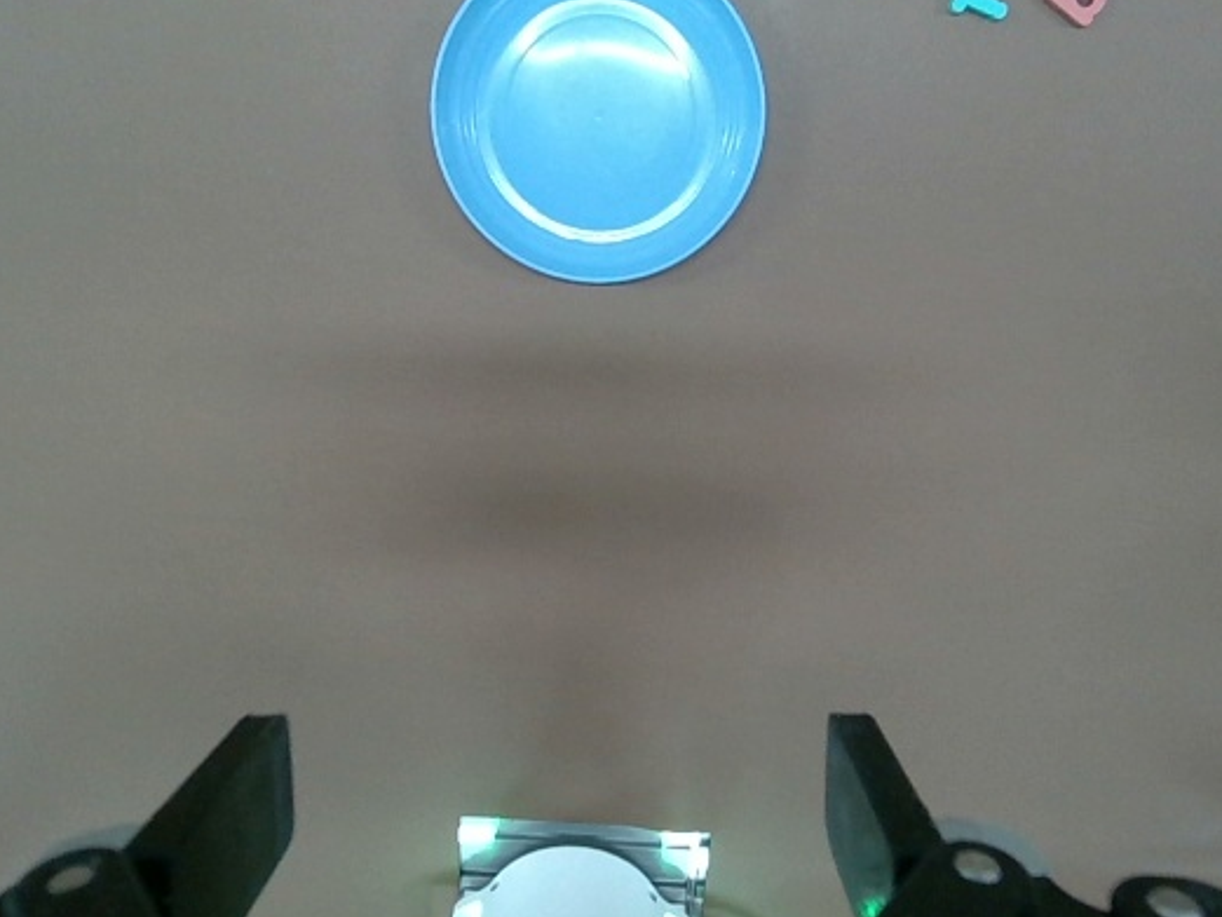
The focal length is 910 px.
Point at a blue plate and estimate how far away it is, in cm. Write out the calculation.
Position in the image: (599, 76)
Edges: (432, 110), (763, 110)
Apparent size = 763 − 432 = 331 px
True size ≈ 19.6 cm
Distance = focal length × true size / apparent size = 910 × 19.6 / 331 = 53.9 cm
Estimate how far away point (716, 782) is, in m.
0.692
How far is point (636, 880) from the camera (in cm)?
69.8
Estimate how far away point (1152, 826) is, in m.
0.699
